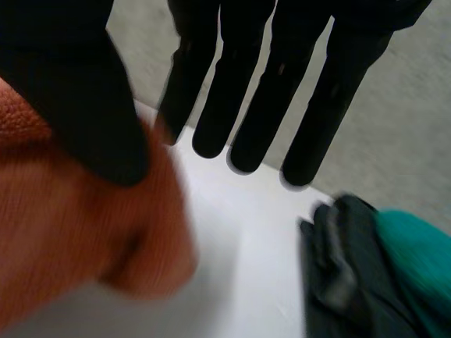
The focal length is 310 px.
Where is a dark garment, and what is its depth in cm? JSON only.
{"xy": [363, 331], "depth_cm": 17.9}
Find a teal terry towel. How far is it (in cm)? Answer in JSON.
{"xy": [417, 247], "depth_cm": 23.1}
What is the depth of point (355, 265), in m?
0.221
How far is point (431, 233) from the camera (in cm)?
24.6
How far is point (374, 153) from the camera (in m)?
0.526
